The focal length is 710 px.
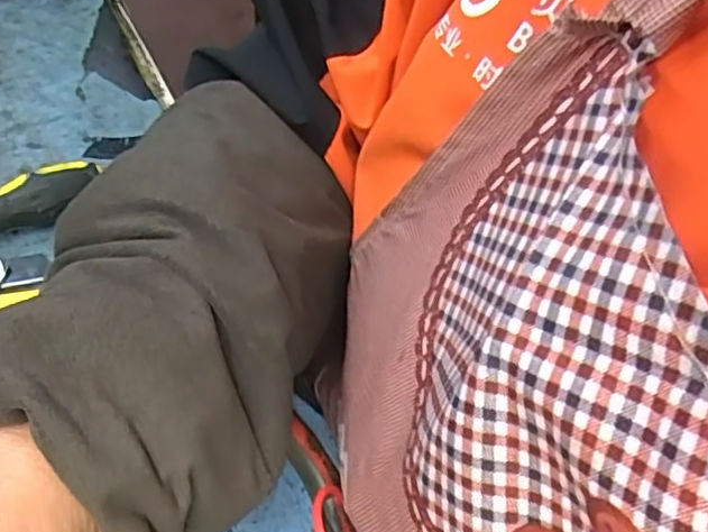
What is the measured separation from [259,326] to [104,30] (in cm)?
31.9

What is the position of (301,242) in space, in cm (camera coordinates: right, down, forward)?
(-2.3, -0.9, 29.3)

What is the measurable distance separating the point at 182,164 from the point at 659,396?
0.202m

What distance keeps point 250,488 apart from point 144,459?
58 mm

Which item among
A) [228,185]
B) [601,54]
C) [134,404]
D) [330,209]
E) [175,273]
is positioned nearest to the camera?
[601,54]

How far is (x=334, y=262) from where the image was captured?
314mm

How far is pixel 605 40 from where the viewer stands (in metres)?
0.188

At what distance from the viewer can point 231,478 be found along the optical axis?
240 millimetres

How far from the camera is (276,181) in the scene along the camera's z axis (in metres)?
0.306

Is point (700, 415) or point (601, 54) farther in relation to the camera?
point (601, 54)

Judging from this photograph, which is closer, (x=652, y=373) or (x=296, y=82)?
(x=652, y=373)

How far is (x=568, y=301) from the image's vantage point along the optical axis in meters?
0.164

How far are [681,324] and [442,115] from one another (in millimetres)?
117

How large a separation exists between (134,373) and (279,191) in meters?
0.117

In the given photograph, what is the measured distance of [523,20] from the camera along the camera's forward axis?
21.4 centimetres

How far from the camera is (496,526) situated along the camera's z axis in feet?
0.595

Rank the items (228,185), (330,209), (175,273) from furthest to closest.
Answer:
(330,209) → (228,185) → (175,273)

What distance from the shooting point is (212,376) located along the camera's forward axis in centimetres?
23.5

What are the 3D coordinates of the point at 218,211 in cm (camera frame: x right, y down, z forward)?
(-5.3, -2.1, 26.9)

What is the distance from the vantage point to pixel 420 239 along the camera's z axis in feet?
0.827

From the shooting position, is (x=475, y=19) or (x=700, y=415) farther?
(x=475, y=19)

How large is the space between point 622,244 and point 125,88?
36.0 centimetres

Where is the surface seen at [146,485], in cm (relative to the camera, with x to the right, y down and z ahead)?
(-6.2, 6.6, 20.3)
